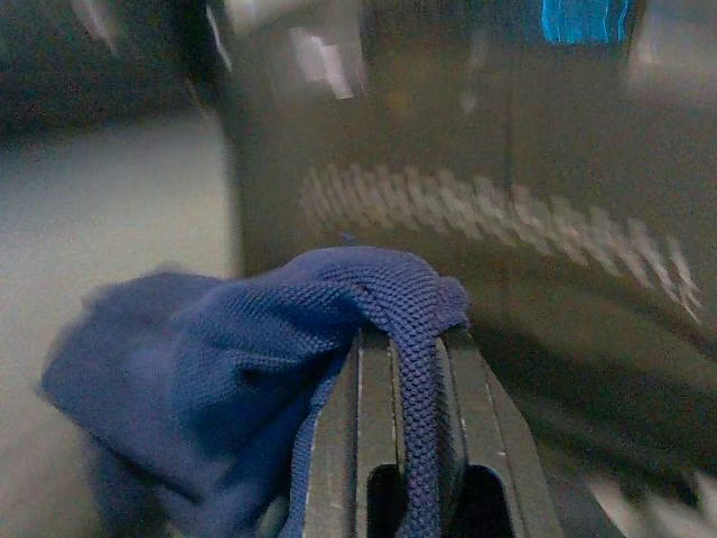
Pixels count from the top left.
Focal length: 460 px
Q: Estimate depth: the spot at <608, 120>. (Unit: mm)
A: 226 millimeters.
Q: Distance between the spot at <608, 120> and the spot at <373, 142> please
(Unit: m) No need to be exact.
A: 0.14 meters.
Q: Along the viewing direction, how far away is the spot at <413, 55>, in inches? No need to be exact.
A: 11 inches.
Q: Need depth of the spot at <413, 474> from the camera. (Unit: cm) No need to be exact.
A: 8 centimeters.
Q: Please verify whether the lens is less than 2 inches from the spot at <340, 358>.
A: No.
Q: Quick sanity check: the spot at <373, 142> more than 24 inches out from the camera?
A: No.
